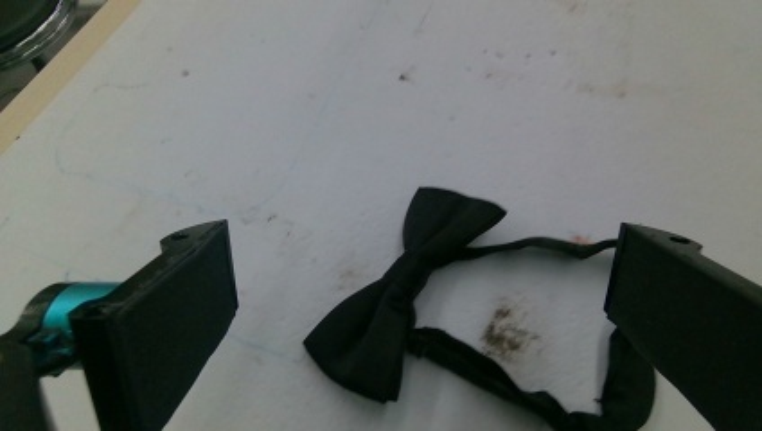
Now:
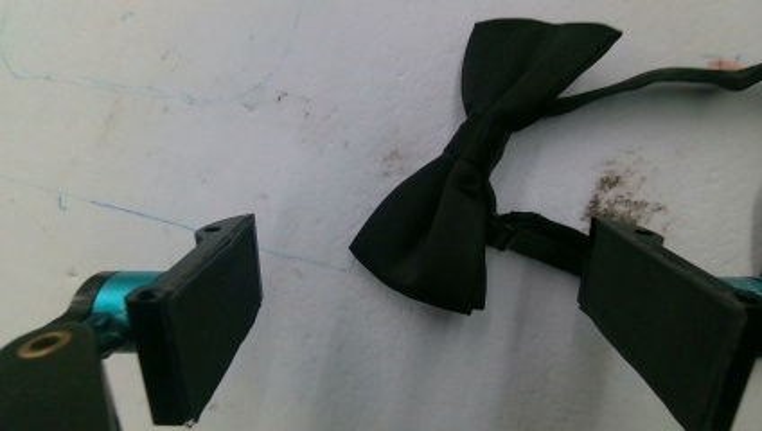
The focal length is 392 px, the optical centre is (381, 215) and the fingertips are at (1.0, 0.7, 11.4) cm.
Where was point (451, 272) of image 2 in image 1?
[377, 369]
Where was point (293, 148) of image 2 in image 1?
[273, 257]
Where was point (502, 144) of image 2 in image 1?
[425, 276]
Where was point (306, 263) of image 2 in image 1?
[266, 352]
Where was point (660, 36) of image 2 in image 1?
[540, 215]
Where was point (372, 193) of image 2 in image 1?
[328, 300]
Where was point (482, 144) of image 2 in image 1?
[410, 274]
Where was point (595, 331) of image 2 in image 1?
out of view
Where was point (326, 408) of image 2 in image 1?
out of view
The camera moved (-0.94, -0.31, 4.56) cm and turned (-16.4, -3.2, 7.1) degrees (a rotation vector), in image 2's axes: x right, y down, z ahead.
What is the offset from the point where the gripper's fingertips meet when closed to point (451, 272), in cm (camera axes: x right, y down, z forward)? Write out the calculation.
In image 1: (377, 369)
Lens distortion: small
Without the rotation = (377, 369) rotated by (16.4, 3.2, -7.1) degrees = (410, 248)
Shift in x = 410 - 451 = -41 px
Pixels from centre = 410 - 381 = 29 px
Depth = (focal length * move right - pixels from centre * move ahead) / shift = (392 * (-0.94) - 29 * 4.56) / (-41) = (-368.48 - 132.24) / (-41) = -500.72 / (-41) = 12.2 cm
Right of the camera = (x - centre x) * depth / focal length = (451 - 381) * 12.2 / 392 = 2.2 cm
Down from the camera = (y - centre y) * depth / focal length = (272 - 215) * 12.2 / 392 = 1.8 cm
Offset = (right, down, depth) - fingertips = (2.2, 1.8, 12.2) - (1.0, 0.7, 11.4) = (1.2, 1.1, 0.8) cm
If I closed now, would that point be between the fingertips? maybe
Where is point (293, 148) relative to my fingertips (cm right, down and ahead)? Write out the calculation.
In image 1: (273, 257)
Lens distortion: small
Without the rotation = (273, 257) rotated by (16.4, 3.2, -7.1) degrees = (295, 156)
Shift in y = 156 - 148 = 8 px, too small to triangulate
Estimated depth: about 15.5 cm
Right of the camera = (x - centre x) * depth / focal length = (293 - 381) * 15.5 / 392 = -3.5 cm
Down from the camera = (y - centre y) * depth / focal length = (148 - 215) * 15.5 / 392 = -2.6 cm
Offset = (right, down, depth) - fingertips = (-3.5, -2.6, 15.5) - (1.0, 0.7, 11.4) = (-4.5, -3.3, 4.1) cm
If I closed now, would that point be between the fingertips? no
